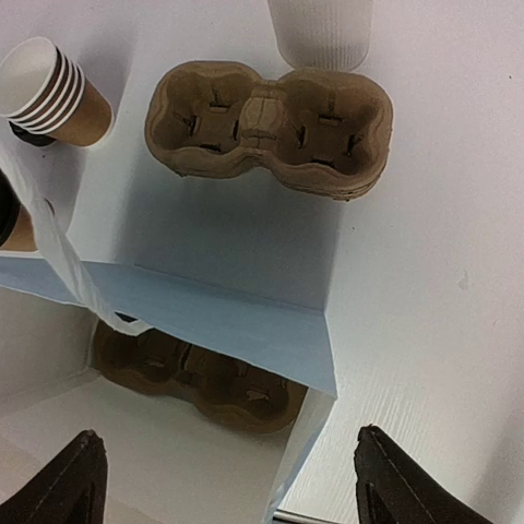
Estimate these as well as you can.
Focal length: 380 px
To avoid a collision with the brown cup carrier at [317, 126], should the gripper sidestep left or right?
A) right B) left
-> B) left
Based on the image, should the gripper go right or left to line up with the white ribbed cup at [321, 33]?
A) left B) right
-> B) right
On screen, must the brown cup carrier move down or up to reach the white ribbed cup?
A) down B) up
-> B) up
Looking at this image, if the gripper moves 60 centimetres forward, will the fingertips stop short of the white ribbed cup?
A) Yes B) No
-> B) No
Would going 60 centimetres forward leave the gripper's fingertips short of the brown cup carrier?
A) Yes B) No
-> B) No
